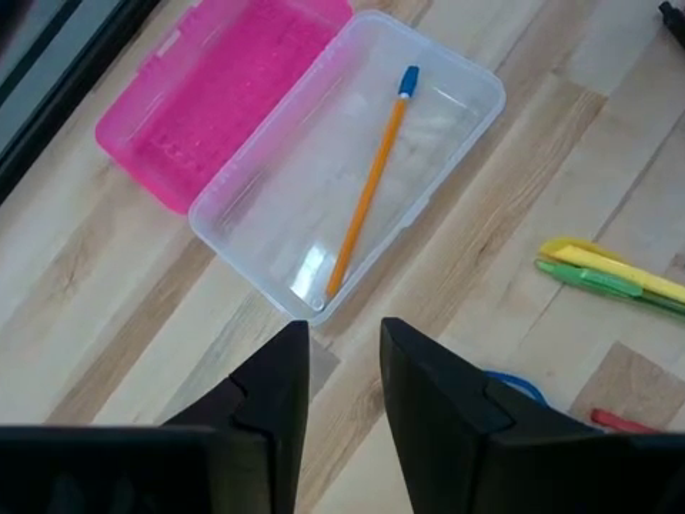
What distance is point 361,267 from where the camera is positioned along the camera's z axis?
31.2 centimetres

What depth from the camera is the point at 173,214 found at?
38.1cm

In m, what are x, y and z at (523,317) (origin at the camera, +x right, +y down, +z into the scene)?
(0.118, 0.040, 0.313)

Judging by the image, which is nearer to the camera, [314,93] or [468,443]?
[468,443]

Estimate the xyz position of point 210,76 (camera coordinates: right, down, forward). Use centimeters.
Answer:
(-11.9, -16.2, 40.7)

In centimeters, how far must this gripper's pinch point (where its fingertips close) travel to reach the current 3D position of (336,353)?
22.3

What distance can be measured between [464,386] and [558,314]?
0.267 meters

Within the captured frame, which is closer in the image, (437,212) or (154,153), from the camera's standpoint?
(437,212)

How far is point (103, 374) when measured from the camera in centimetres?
35.5

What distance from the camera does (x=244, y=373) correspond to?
75 mm

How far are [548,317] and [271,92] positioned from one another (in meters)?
0.278

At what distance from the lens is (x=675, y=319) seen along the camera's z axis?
298 mm

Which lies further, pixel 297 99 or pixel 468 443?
pixel 297 99

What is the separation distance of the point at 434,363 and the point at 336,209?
0.914 feet

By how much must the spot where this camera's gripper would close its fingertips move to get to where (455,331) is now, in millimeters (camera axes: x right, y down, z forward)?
(75, 30, 208)

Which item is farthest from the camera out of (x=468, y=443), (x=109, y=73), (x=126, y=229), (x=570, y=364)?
(x=109, y=73)

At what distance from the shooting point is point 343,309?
0.336m

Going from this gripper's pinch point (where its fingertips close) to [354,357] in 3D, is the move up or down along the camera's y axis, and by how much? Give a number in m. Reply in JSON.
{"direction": "down", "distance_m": 0.050}

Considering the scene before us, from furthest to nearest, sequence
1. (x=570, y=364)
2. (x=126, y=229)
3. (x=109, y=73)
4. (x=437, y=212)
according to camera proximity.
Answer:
(x=109, y=73) → (x=126, y=229) → (x=437, y=212) → (x=570, y=364)

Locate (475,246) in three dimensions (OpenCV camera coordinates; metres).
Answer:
(0.092, -0.007, 0.331)

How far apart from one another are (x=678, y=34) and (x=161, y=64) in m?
0.399

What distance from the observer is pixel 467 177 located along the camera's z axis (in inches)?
13.59

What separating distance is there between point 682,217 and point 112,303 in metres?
0.419

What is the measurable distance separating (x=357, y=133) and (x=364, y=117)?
1.4 centimetres

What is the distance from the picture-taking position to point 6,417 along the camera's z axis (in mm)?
360

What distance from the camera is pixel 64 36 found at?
1.421 ft

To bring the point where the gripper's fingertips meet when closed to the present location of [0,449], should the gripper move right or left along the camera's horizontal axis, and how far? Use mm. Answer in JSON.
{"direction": "left", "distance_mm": 27}
